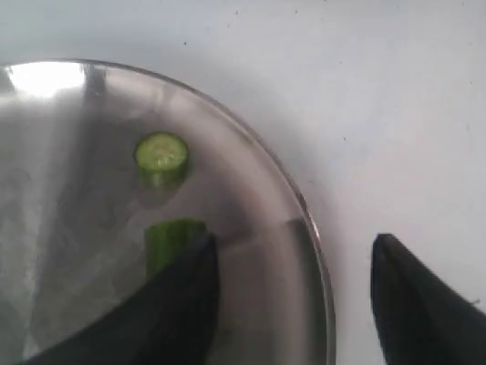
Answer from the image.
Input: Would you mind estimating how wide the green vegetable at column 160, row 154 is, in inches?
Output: 1.0 in
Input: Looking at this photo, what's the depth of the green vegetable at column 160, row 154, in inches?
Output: 9.1 in
